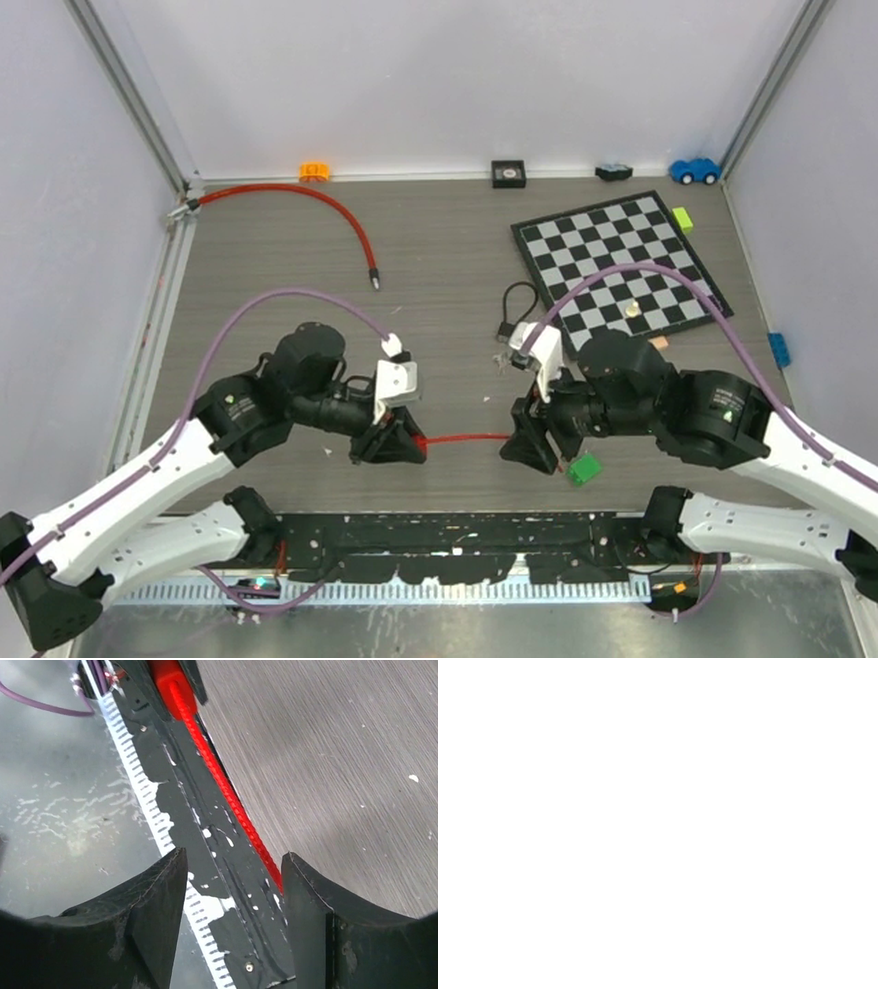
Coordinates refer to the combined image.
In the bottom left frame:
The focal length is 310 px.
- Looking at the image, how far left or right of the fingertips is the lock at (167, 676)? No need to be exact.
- left: 38 mm
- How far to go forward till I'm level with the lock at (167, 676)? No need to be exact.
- 91 mm
